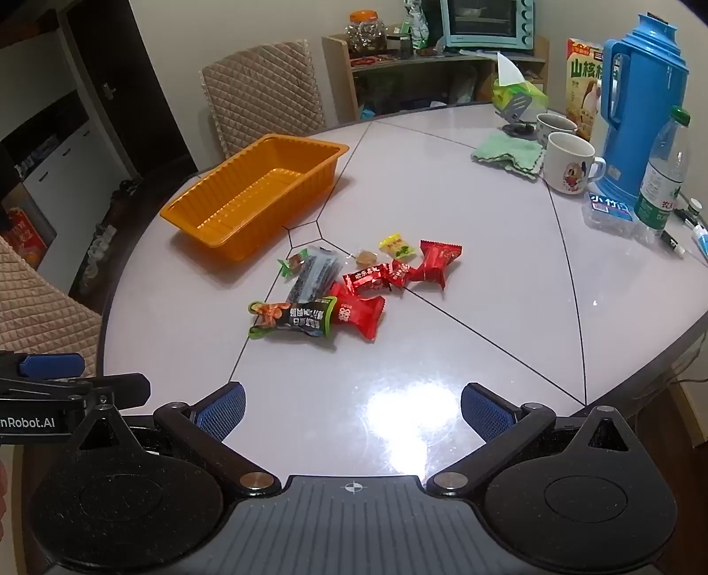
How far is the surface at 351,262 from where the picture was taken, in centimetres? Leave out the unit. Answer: 42.3
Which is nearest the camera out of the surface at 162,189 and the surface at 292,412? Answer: surface at 292,412
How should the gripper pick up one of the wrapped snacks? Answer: Close the jaws gently around the middle of the wrapper so the snack inside isn't crushed.
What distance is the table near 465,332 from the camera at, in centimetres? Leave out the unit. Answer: 33.7
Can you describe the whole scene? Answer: A robot gripper with two dark jaws faces a glossy, light-coloured round table holding an orange plastic basket and a small pile of wrapped snacks. Toward the right side are mugs, a green cloth, a blue thermos jug and a plastic bottle. Behind the table are a quilted chair and a low wooden shelf with various items on it.
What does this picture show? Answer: It shows a robot gripper in front of a table with wrapped snacks, an empty orange basket and several household items on it.
